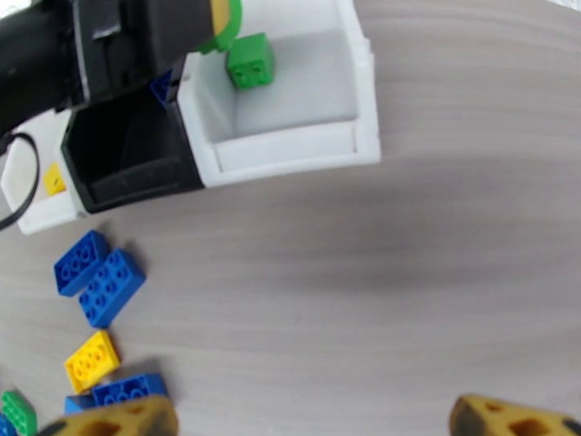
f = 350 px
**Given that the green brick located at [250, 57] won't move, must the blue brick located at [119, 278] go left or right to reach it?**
right

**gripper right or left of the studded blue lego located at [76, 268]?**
right

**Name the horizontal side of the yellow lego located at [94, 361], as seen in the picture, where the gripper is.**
right

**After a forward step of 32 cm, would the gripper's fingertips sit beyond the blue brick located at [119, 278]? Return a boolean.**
true

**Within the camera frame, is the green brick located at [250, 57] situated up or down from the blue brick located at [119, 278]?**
up

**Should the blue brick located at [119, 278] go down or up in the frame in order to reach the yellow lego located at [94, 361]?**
down

